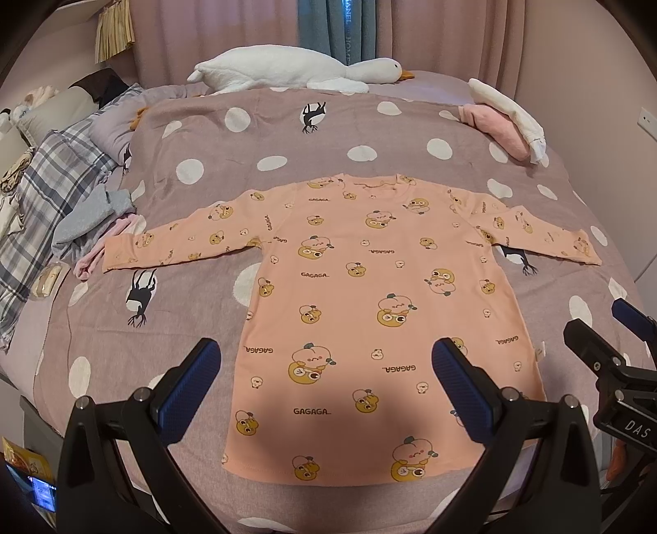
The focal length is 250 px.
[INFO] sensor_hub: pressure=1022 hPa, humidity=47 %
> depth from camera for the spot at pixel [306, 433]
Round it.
The camera is 0.20 m from the spot at pixel [306, 433].
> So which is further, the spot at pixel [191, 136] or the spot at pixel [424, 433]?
The spot at pixel [191, 136] is more distant.
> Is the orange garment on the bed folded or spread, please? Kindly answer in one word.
Spread
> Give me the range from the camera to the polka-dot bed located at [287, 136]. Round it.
Around 0.54 m.
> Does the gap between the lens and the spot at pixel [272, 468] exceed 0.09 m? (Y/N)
Y
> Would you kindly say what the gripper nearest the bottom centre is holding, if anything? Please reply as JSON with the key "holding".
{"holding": null}
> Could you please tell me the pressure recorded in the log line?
1022 hPa
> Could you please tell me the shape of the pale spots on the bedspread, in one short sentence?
The pale spots are round.
